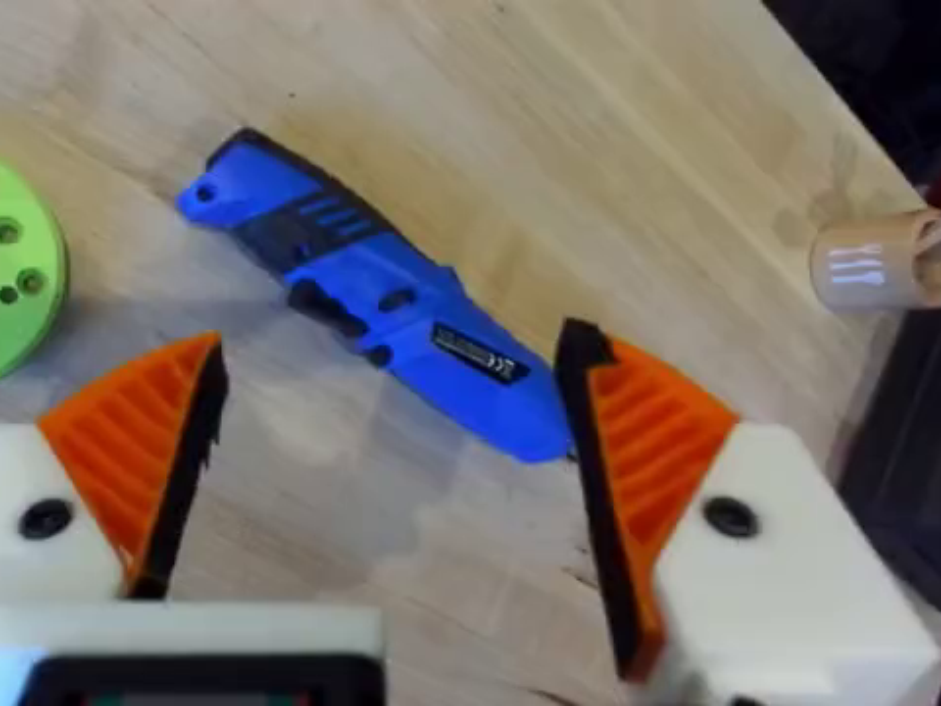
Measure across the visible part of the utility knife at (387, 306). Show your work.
True span ≈ 4.8 cm
Edge pixels: (354, 349), (425, 258)
Apparent span = √((425 − 354)² + (349 − 258)²) = 115 px
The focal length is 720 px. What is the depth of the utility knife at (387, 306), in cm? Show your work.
Distance from the camera = focal length × true span / apparent span = 720 × 4.8 / 115 = 30.1 cm
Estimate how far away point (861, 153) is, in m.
0.50
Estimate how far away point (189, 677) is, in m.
0.09
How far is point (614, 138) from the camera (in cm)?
39.7
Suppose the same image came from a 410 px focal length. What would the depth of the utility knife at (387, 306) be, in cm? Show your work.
Distance from the camera = focal length × true span / apparent span = 410 × 4.8 / 115 = 17.1 cm
